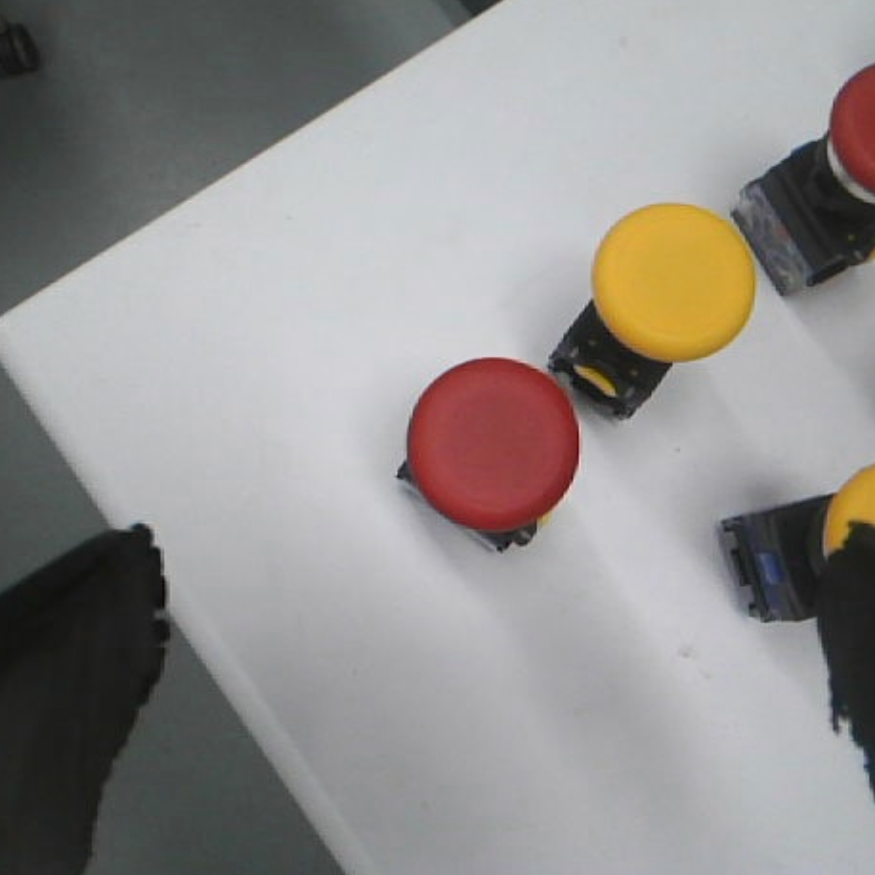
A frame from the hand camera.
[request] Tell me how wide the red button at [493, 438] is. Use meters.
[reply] 0.037 m.
